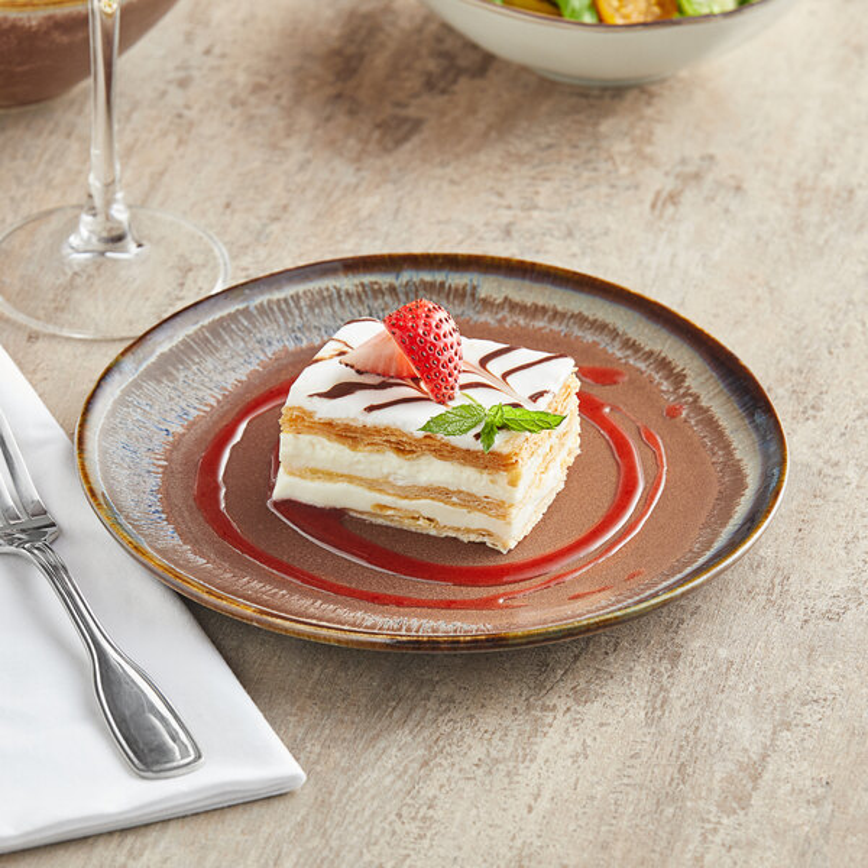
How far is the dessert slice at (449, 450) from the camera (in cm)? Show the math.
Opposite edges: (290, 387), (580, 452)
Actual span ≈ 8.6 cm
Apparent span = √((580 - 290)² + (452 - 387)²) = 297 px
Focal length ≈ 3390 px
Distance from the camera = focal length · actual span / apparent span = 3390 · 8.6 / 297 = 98.2 cm
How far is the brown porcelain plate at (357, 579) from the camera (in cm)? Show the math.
Opposite edges: (75, 451), (785, 451)
Actual span ≈ 20.8 cm
Apparent span = 785 - 75 = 710 px
Distance from the camera = focal length · actual span / apparent span = 3390 · 20.8 / 710 = 99.3 cm
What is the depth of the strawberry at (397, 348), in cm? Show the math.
Opposite edges: (345, 355), (454, 398)
Actual span ≈ 3.4 cm
Apparent span = √((454 - 345)² + (398 - 355)²) = 117 px
Distance from the camera = focal length · actual span / apparent span = 3390 · 3.4 / 117 = 98.5 cm
